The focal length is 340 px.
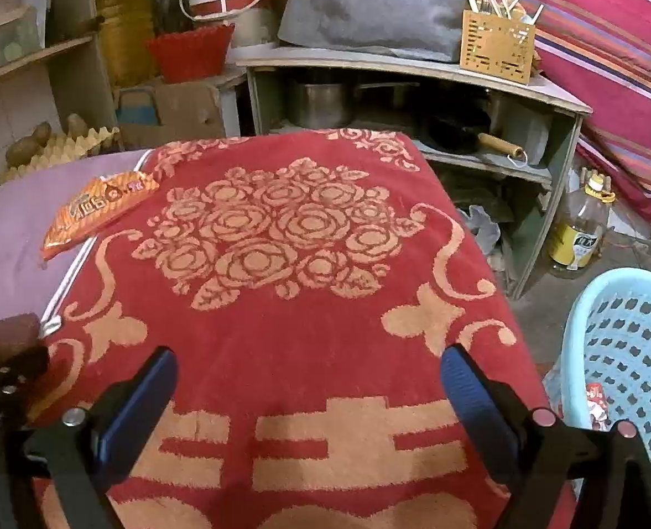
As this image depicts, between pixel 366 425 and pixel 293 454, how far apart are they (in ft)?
0.126

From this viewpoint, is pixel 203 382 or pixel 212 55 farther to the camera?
pixel 212 55

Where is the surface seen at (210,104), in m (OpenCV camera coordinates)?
(-0.228, -0.319, 0.600)

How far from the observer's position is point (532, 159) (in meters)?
0.642

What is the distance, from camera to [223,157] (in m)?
0.370

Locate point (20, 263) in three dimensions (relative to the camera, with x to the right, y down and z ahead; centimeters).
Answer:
(-30.6, 0.3, 24.1)

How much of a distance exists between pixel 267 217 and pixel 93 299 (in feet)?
0.519

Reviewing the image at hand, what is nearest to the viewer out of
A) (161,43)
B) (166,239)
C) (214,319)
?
(214,319)

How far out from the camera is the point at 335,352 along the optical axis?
18.6 cm

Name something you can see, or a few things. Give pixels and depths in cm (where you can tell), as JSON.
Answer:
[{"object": "red towel", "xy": [284, 329], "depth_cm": 19.9}, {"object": "orange snack wrapper", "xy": [99, 213], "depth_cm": 27.3}, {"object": "small red-and-white scrap", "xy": [597, 403]}]

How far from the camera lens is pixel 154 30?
2.393 ft

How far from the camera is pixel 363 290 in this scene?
220mm

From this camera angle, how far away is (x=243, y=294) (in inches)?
8.64

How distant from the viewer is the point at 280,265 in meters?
0.240

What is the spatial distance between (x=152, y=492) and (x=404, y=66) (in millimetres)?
704

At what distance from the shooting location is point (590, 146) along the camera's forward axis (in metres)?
0.830

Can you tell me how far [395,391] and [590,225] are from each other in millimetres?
998

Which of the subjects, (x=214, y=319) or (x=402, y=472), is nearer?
(x=402, y=472)
